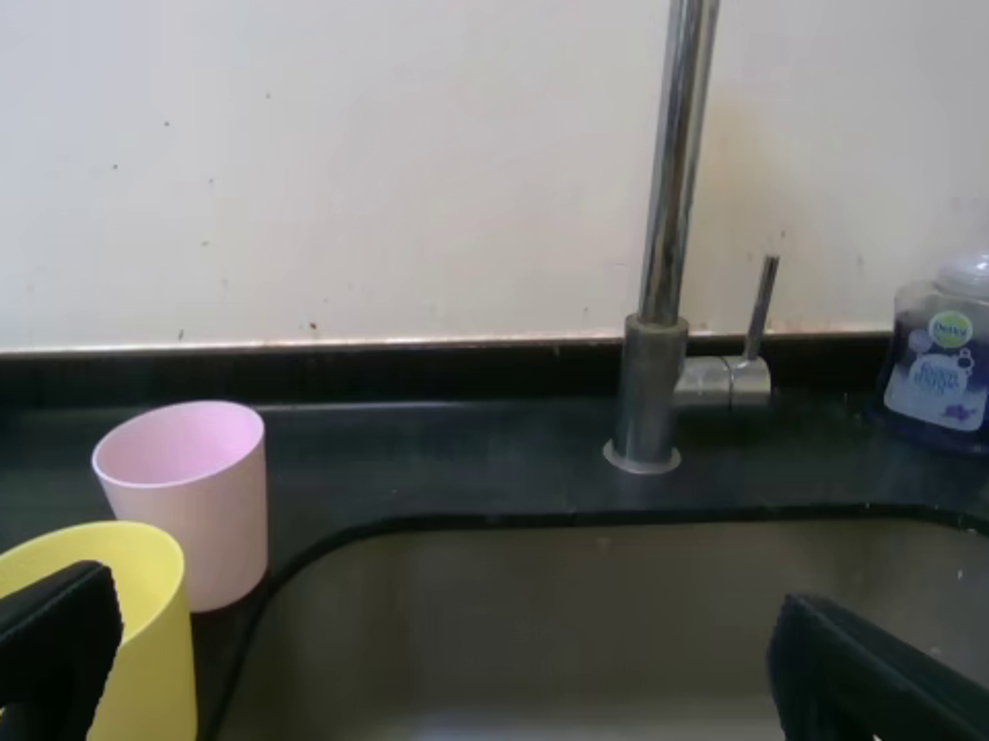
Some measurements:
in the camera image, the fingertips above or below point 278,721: Above
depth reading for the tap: 39 centimetres
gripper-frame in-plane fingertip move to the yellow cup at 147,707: 9 centimetres to the left / 11 centimetres down
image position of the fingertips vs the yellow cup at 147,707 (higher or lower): Higher
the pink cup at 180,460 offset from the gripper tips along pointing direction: 21 centimetres
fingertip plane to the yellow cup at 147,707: 6 centimetres
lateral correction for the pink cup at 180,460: Left
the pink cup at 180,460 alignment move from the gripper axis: 14 centimetres to the left / 12 centimetres down
